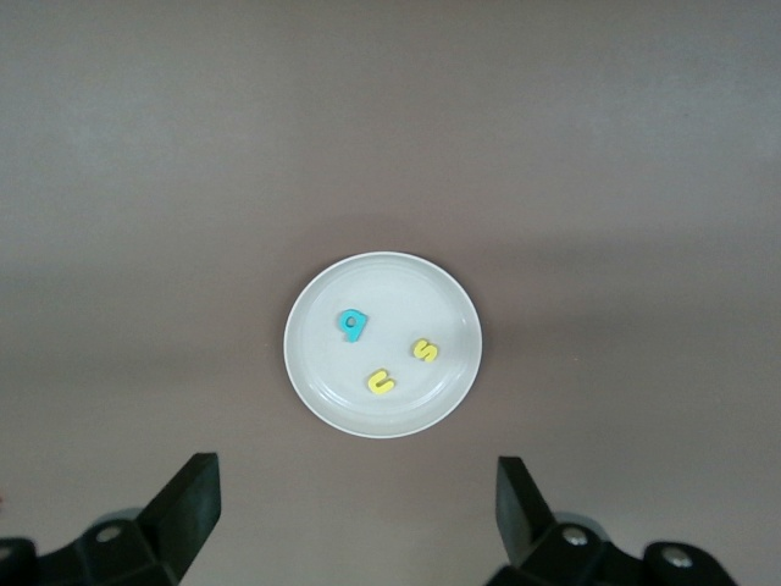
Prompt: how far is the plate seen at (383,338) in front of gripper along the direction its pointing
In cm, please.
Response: 32.5 cm

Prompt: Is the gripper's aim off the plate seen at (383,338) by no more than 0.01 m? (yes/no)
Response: no

